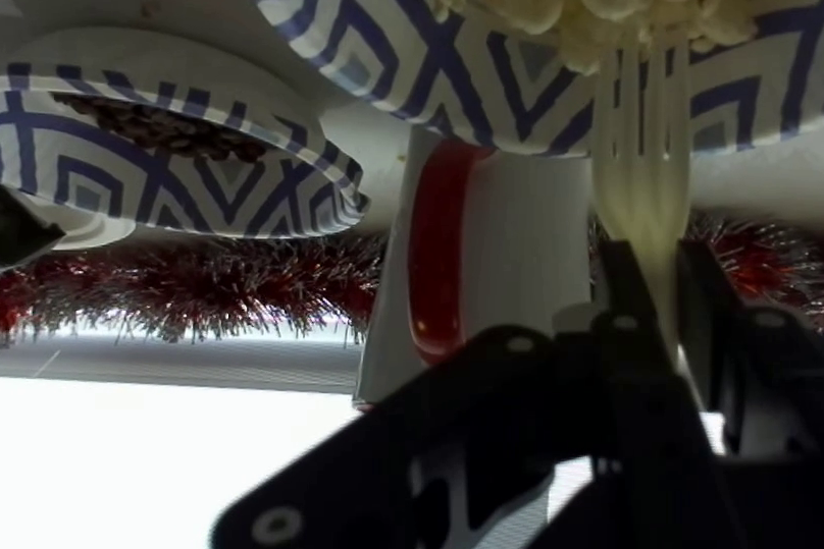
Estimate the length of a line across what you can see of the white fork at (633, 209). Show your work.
True size ~ 2.2 cm
Edge pixels: (592, 209), (689, 209)
Size in pixels = 689 - 592 = 97 px
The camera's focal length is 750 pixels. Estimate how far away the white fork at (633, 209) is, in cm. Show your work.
Depth = focal length * true size / size in pixels = 750 * 2.2 / 97 = 17.0 cm
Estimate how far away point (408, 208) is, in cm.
26.7
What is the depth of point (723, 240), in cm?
36.8
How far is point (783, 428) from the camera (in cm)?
10.3
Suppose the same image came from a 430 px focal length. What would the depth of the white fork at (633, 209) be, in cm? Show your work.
Depth = focal length * true size / size in pixels = 430 * 2.2 / 97 = 9.8 cm
